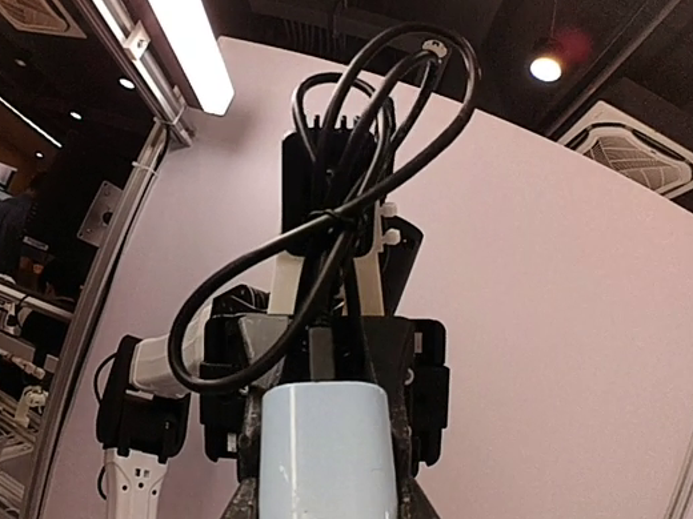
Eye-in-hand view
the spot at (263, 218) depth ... 0.646 m.
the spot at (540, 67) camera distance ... 1.977 m.
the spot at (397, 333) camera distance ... 0.151 m.
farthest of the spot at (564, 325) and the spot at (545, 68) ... The spot at (545, 68).
